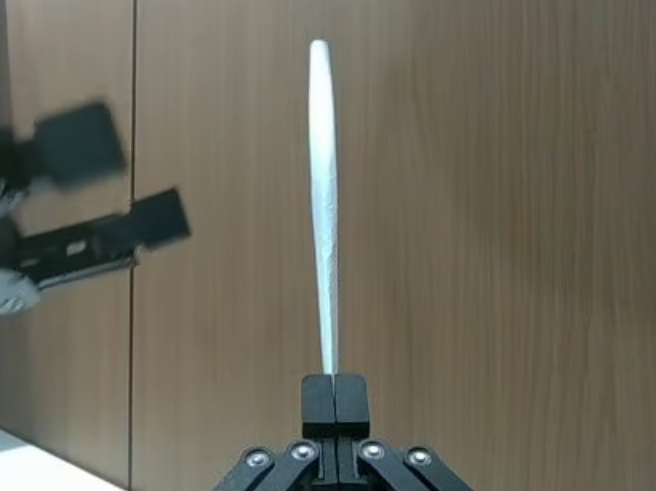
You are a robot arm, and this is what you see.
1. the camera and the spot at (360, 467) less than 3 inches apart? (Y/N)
N
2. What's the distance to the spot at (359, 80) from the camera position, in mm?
~425 millimetres
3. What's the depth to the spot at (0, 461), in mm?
~666 millimetres
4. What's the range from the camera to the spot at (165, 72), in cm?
~56.4 centimetres
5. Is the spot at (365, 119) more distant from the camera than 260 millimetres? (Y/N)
Y
